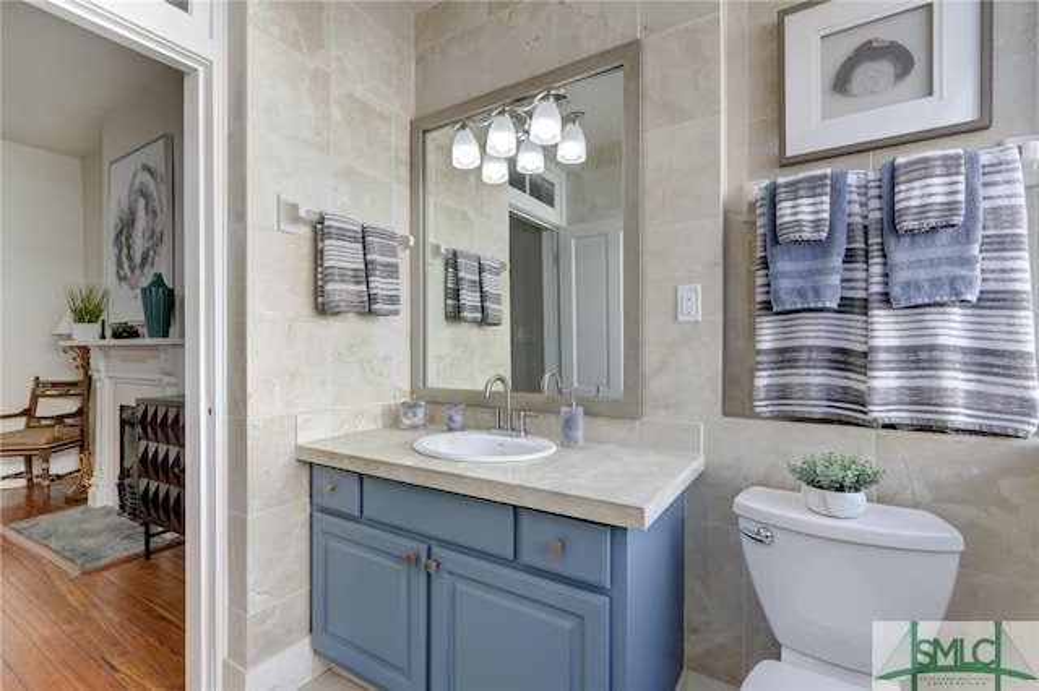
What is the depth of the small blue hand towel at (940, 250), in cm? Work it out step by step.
Edge pixels: (928, 152), (934, 306)
True size ≈ 37.4 cm
Size in the image = √((934 − 928)² + (306 − 152)²) = 154 px
Focal length ≈ 500 px
Distance = focal length × true size / size in the image = 500 × 37.4 / 154 = 121.4 cm
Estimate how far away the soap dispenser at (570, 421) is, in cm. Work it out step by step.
Edge pixels: (574, 387), (574, 448)
True size ≈ 20.0 cm
Size in the image = 448 − 387 = 61 px
Distance = focal length × true size / size in the image = 500 × 20.0 / 61 = 163.9 cm
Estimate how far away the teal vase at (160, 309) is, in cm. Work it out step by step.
Edge pixels: (157, 272), (157, 338)
True size ≈ 36.2 cm
Size in the image = 338 − 272 = 66 px
Distance = focal length × true size / size in the image = 500 × 36.2 / 66 = 274.2 cm
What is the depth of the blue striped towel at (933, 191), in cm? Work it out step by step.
Edge pixels: (929, 151), (929, 231)
True size ≈ 19.4 cm
Size in the image = 231 − 151 = 80 px
Distance = focal length × true size / size in the image = 500 × 19.4 / 80 = 121.2 cm
